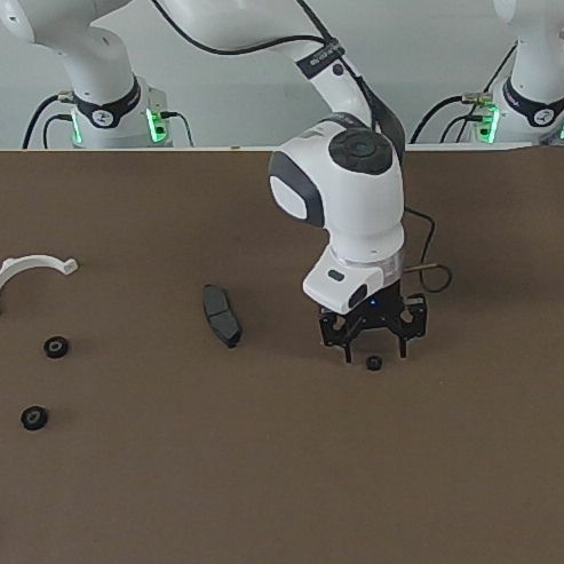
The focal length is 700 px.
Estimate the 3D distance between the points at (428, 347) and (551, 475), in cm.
23.8
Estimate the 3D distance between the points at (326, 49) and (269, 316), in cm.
39.6
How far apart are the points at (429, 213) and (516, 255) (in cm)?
15.8
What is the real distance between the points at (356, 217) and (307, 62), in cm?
22.4
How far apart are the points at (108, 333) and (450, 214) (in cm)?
57.3
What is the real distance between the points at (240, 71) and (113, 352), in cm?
109.2
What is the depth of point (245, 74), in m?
1.87
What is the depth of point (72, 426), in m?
0.93
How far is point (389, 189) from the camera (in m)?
0.74
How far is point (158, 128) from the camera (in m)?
1.40
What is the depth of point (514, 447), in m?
0.92
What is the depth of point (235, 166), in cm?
121.9
